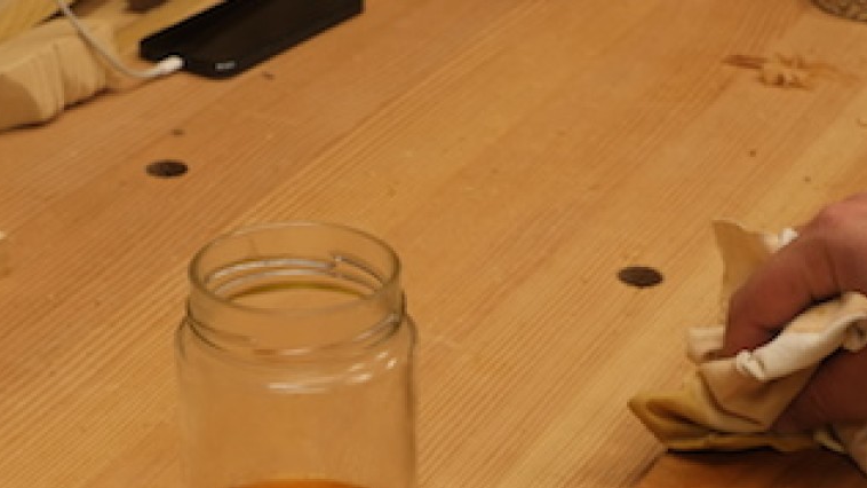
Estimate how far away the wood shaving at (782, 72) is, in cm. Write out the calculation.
Endpoints: (759, 69), (811, 76)
Real size ≈ 3.6 cm
Apparent size = √((811 - 759)² + (76 - 69)²) = 52 px
Focal length ≈ 2010 px
Distance from the camera = focal length × real size / apparent size = 2010 × 3.6 / 52 = 139.2 cm
